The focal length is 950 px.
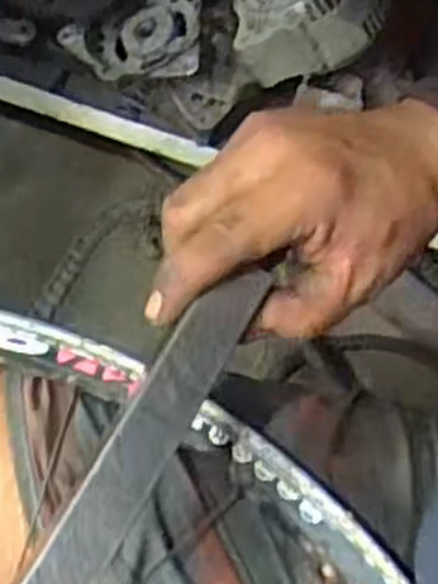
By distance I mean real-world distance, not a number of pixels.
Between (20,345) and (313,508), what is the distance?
155mm

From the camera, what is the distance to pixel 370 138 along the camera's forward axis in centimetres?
41.4

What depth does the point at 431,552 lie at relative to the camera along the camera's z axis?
0.437m

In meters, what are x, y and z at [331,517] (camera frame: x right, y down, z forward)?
(0.049, 0.101, 0.442)

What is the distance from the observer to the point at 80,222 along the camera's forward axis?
1.204 metres

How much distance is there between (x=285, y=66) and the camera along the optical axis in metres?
0.988

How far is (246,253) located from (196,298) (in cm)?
2.8

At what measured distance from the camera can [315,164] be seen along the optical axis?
0.392m

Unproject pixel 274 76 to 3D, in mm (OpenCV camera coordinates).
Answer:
(56, -225, 1000)

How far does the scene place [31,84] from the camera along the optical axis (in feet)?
3.595

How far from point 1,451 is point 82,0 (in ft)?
2.327

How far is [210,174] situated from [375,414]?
0.619 ft

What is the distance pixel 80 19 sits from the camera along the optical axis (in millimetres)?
1027

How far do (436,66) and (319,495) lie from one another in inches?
30.40

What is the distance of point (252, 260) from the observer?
397 mm

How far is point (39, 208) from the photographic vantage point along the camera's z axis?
1.190 m

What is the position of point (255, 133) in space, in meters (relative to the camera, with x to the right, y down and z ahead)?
(0.015, -0.068, 0.411)
